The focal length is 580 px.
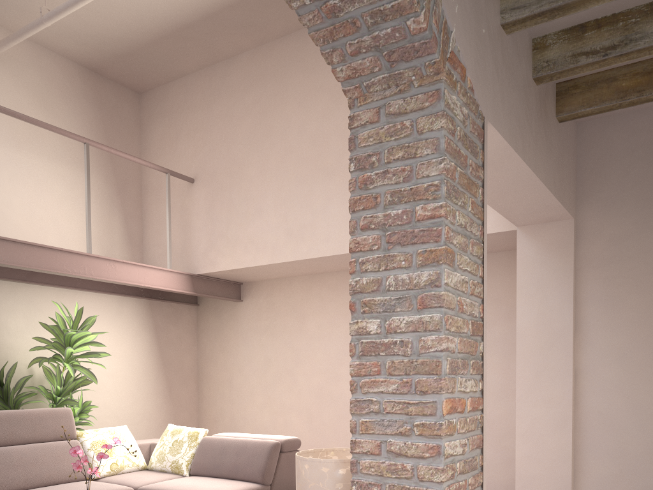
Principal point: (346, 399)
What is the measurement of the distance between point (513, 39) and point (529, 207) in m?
1.12

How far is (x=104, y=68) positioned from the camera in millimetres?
5759

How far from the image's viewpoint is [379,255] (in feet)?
7.10

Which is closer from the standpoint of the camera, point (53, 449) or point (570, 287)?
point (570, 287)

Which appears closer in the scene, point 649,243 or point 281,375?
point 649,243

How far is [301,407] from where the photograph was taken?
6130 millimetres

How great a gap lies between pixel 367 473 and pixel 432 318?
0.64 metres

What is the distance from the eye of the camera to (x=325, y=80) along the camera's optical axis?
16.5ft

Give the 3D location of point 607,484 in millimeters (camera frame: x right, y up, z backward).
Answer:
(1778, -578, -3933)

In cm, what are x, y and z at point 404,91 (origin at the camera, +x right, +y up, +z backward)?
(21, 112, -210)

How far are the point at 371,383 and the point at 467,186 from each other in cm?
84

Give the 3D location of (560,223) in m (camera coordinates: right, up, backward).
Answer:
(1.47, 1.20, -3.95)

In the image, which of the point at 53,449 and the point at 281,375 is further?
the point at 281,375

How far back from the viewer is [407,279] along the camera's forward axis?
2113mm

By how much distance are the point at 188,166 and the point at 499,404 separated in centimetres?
394

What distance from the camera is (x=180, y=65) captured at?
5.71 m

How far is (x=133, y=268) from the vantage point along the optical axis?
5.31 metres

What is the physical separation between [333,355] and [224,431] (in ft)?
5.76

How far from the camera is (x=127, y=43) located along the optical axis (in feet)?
17.5

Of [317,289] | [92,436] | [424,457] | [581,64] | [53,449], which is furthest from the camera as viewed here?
[317,289]

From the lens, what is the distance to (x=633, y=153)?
3.78m

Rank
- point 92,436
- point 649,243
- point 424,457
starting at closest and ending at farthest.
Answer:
1. point 424,457
2. point 649,243
3. point 92,436

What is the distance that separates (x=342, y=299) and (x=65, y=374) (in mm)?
2767
